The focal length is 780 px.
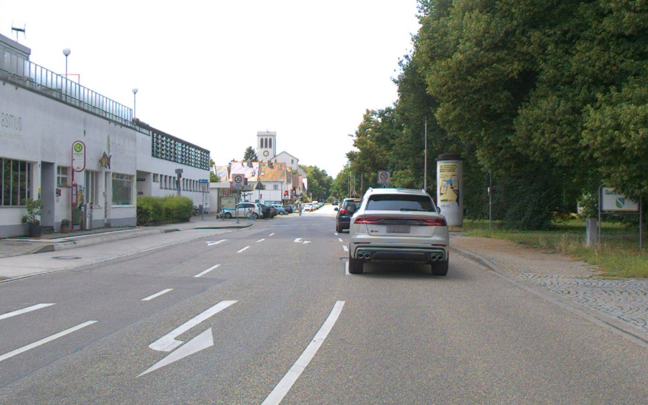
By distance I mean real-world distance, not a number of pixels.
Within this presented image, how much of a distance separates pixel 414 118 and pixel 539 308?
3709 cm

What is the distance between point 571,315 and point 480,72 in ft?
46.1

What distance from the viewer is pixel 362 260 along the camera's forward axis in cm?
1503

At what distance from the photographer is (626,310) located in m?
10.6

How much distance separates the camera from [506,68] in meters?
22.5

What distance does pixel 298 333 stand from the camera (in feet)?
27.7

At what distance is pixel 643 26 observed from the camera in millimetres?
19859

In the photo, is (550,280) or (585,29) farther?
(585,29)

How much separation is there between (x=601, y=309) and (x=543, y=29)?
44.7ft

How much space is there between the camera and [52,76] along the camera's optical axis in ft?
99.3

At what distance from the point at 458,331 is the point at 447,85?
1575cm

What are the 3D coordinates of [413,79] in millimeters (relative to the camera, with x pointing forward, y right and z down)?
(43124, 4940, -6497)

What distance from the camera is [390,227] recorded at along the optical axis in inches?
563

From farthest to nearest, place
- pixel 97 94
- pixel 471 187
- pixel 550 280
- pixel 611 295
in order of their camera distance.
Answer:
pixel 471 187 → pixel 97 94 → pixel 550 280 → pixel 611 295

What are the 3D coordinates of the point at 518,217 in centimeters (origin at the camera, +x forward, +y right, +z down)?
(4000, 995, 76)

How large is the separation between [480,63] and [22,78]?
51.4ft

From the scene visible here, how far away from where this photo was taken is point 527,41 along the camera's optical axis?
22890 mm

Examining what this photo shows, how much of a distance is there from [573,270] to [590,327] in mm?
8035

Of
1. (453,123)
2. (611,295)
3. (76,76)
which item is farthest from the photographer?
(76,76)

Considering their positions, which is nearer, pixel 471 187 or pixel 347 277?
pixel 347 277

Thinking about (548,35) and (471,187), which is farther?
(471,187)

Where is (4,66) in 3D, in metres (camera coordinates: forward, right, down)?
(25.80, -10.61, -4.31)

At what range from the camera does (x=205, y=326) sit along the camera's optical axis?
29.4 ft
